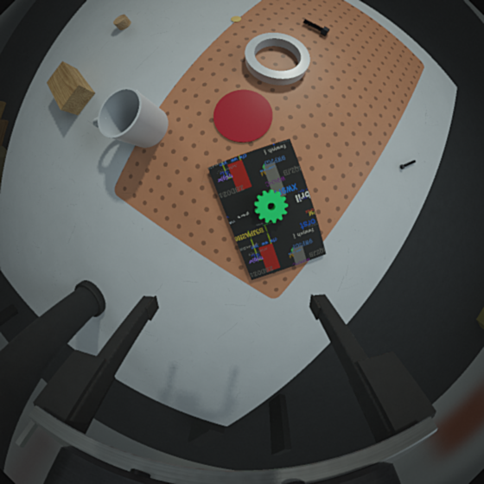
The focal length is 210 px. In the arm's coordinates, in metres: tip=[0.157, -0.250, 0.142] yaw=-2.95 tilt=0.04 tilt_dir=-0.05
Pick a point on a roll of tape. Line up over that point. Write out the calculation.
Roll of tape: pixel (278, 42)
Spot straight below the gripper: (243, 231)
Error right in the image ~ 0.068 m
Error up in the image ~ 0.333 m
Image right, in the arm's axes = (cos(yaw), sin(yaw)) = (cos(-2.95), sin(-2.95)) = (-0.982, -0.190)
Image up, in the arm's axes = (-sin(yaw), cos(yaw)) = (0.190, -0.982)
Move = error right * image right + error up * image up = 0.068 * (-0.982, -0.190) + 0.333 * (0.190, -0.982) = (-0.004, -0.340) m
Goal = tip + move = (0.157, -0.250) + (-0.004, -0.340) = (0.153, -0.590) m
Distance to move = sqrt((-0.004)**2 + (-0.340)**2) = 0.340 m
Already lined up (within 0.02 m)? 0.340 >= 0.02, so no
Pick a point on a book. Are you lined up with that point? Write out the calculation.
Book: pixel (245, 226)
Spot straight below the gripper: (243, 231)
Error right in the image ~ 0.004 m
Error up in the image ~ 0.008 m
Image right, in the arm's axes = (cos(yaw), sin(yaw)) = (cos(-2.95), sin(-2.95)) = (-0.982, -0.190)
Image up, in the arm's axes = (-sin(yaw), cos(yaw)) = (0.190, -0.982)
Move = error right * image right + error up * image up = 0.004 * (-0.982, -0.190) + 0.008 * (0.190, -0.982) = (-0.002, -0.009) m
Goal = tip + move = (0.157, -0.250) + (-0.002, -0.009) = (0.155, -0.259) m
Distance to move = sqrt((-0.002)**2 + (-0.009)**2) = 0.009 m
Lined up (within 0.02 m)? 0.009 < 0.02, so yes
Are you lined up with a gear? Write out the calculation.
Gear: pixel (271, 213)
Spot straight below the gripper: (243, 231)
Error right in the image ~ 0.042 m
Error up in the image ~ 0.031 m
Image right, in the arm's axes = (cos(yaw), sin(yaw)) = (cos(-2.95), sin(-2.95)) = (-0.982, -0.190)
Image up, in the arm's axes = (-sin(yaw), cos(yaw)) = (0.190, -0.982)
Move = error right * image right + error up * image up = 0.042 * (-0.982, -0.190) + 0.031 * (0.190, -0.982) = (-0.035, -0.038) m
Goal = tip + move = (0.157, -0.250) + (-0.035, -0.038) = (0.122, -0.288) m
Distance to move = sqrt((-0.035)**2 + (-0.038)**2) = 0.052 m
Lined up (within 0.02 m)? 0.052 >= 0.02, so no
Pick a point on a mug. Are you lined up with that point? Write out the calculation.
Mug: pixel (124, 114)
Spot straight below the gripper: (243, 231)
Error right in the image ~ -0.185 m
Error up in the image ~ 0.205 m
Image right, in the arm's axes = (cos(yaw), sin(yaw)) = (cos(-2.95), sin(-2.95)) = (-0.982, -0.190)
Image up, in the arm's axes = (-sin(yaw), cos(yaw)) = (0.190, -0.982)
Move = error right * image right + error up * image up = -0.185 * (-0.982, -0.190) + 0.205 * (0.190, -0.982) = (0.221, -0.166) m
Goal = tip + move = (0.157, -0.250) + (0.221, -0.166) = (0.378, -0.416) m
Distance to move = sqrt(0.221**2 + (-0.166)**2) = 0.276 m
Lined up (within 0.02 m)? 0.276 >= 0.02, so no
